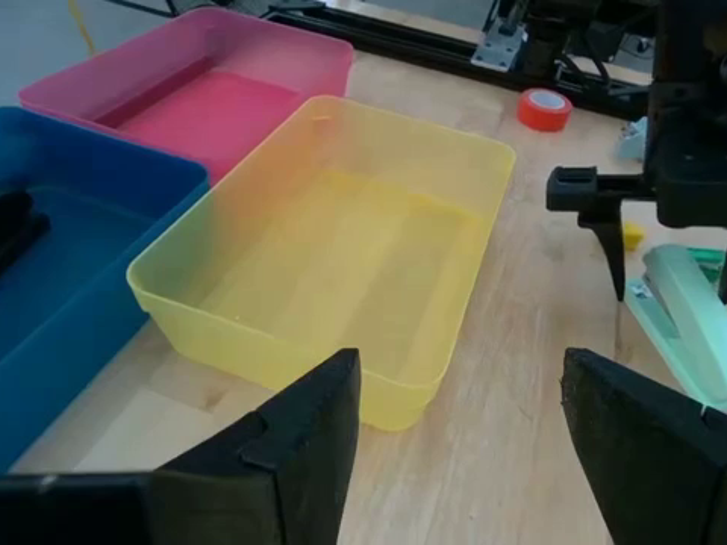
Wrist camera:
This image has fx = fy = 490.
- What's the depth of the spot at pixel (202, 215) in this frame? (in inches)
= 13
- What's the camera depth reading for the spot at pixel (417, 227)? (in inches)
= 16
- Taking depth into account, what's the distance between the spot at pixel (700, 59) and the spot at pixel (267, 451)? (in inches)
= 12
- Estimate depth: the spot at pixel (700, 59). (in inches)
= 10
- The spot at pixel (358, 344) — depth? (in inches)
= 13
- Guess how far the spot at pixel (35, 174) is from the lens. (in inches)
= 16
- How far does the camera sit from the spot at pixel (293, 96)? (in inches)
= 22
